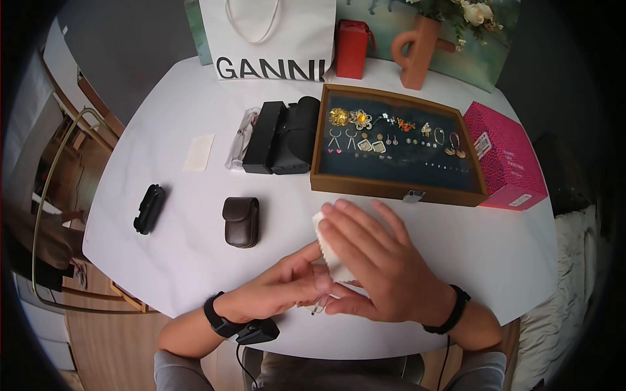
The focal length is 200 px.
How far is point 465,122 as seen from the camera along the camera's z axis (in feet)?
1.147

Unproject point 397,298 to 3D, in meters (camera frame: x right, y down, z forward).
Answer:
(0.088, 0.103, 0.161)

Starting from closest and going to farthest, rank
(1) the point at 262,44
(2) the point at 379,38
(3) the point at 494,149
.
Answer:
(3) the point at 494,149
(1) the point at 262,44
(2) the point at 379,38

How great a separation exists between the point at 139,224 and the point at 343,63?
63.8 centimetres

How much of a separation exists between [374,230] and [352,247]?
0.028m

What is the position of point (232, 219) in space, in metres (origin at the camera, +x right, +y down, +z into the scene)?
(-0.115, 0.041, 0.290)

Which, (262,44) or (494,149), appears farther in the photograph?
(262,44)

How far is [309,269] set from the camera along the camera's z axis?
0.216 m

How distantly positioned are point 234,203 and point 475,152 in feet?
1.620

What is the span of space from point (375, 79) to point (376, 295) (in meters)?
0.533

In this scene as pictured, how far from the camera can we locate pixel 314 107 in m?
0.380

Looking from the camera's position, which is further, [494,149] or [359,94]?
[359,94]

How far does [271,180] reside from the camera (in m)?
0.367

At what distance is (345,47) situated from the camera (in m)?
0.411

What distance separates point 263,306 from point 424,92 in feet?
2.096

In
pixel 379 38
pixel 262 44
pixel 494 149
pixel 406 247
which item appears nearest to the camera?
pixel 406 247

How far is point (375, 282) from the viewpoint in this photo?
16.7 centimetres

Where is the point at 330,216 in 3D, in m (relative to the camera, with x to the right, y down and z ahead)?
(0.023, 0.024, 0.206)

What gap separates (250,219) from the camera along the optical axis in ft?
0.961

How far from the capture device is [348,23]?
0.394 meters

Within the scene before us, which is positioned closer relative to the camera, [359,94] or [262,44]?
[262,44]

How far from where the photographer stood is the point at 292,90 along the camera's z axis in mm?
469

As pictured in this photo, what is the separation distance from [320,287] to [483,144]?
422 mm
